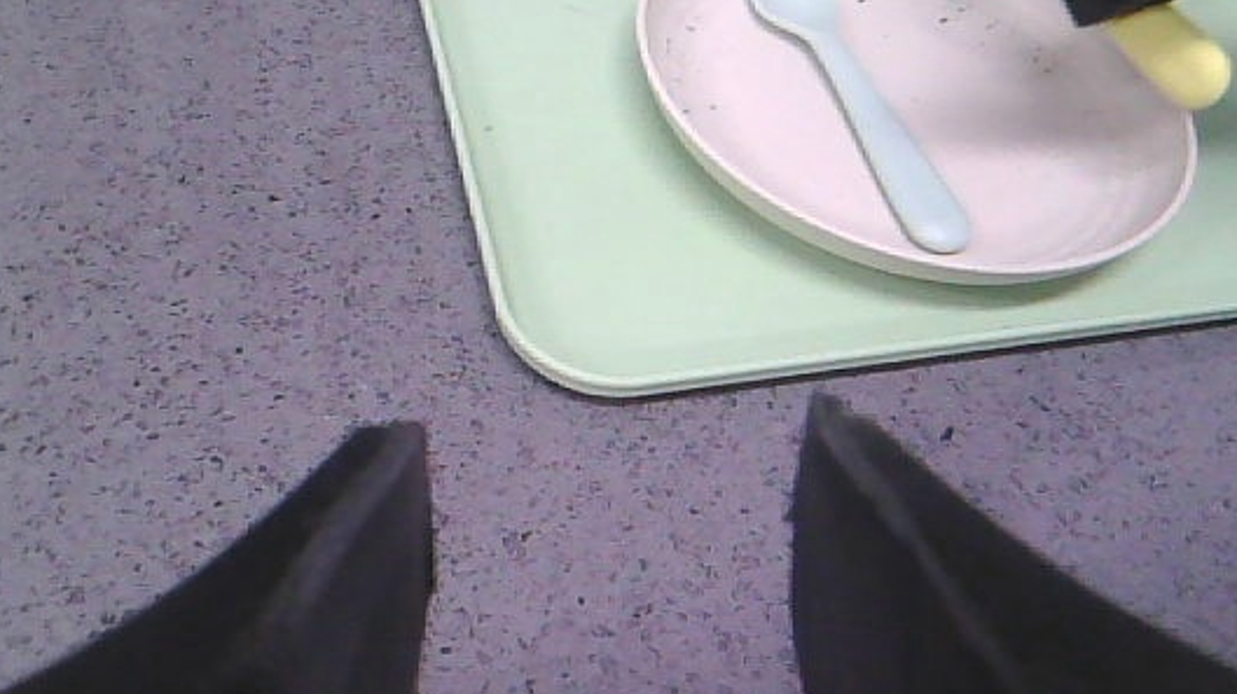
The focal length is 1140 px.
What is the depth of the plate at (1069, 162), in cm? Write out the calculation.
True size ~ 19.3 cm
Opposite edges: (640, 4), (1188, 186)
Size in pixels = sqrt((1188 - 640)**2 + (186 - 4)**2) = 577 px
Distance = focal length * true size / size in pixels = 1140 * 19.3 / 577 = 38.1 cm
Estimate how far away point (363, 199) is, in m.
0.361
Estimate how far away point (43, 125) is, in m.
0.362
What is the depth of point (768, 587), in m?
0.292
